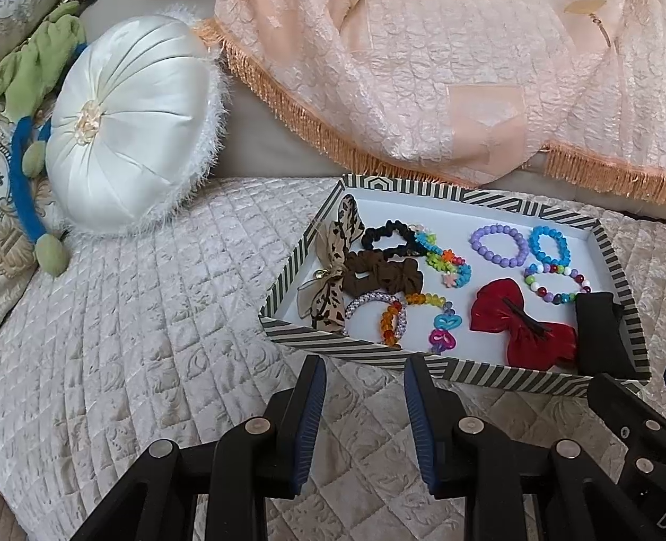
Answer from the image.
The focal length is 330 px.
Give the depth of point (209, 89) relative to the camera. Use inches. 15.0 inches or so.
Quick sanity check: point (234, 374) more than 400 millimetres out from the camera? no
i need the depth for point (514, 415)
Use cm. Point (514, 415) sits about 20.0 centimetres away.
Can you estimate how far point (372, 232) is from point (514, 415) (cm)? Around 22.7 centimetres.
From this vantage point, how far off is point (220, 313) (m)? About 0.306 metres.
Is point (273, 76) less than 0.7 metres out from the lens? yes
